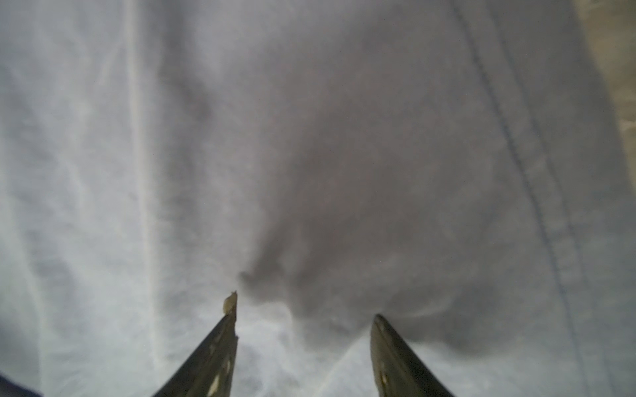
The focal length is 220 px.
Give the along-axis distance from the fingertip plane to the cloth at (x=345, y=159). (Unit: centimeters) around 1.5 cm
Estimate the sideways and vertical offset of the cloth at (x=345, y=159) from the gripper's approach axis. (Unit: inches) right: 0.6 in, up: 2.5 in
